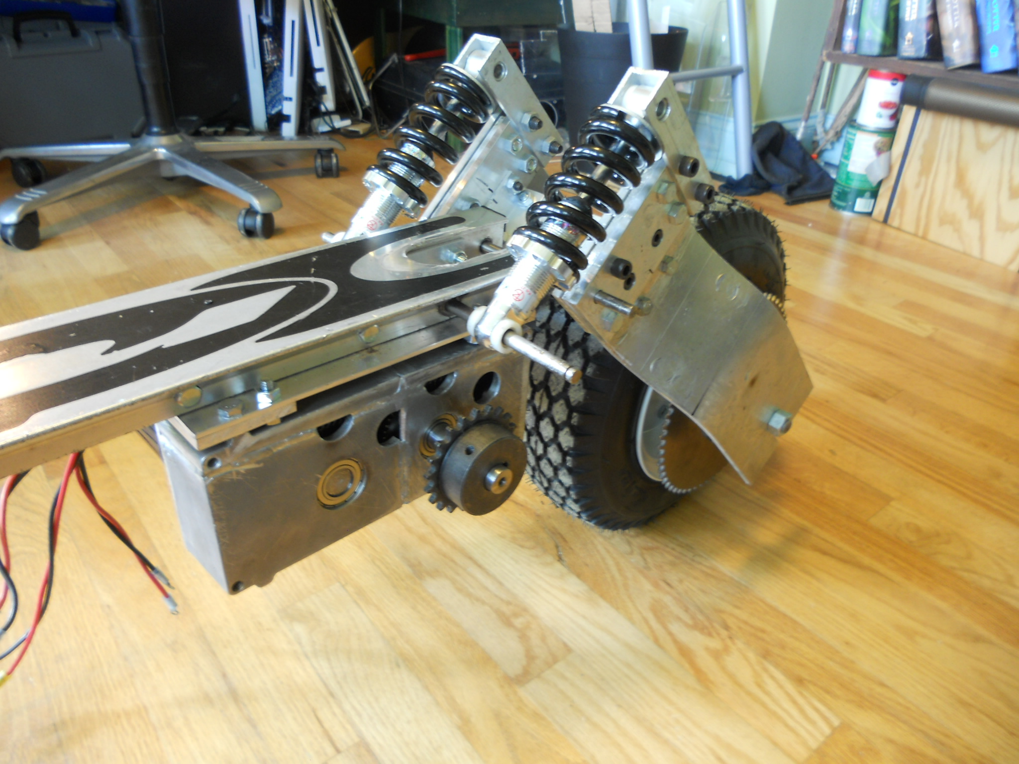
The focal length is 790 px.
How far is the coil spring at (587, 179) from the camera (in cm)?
46.2
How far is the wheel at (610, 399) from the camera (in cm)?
72.2
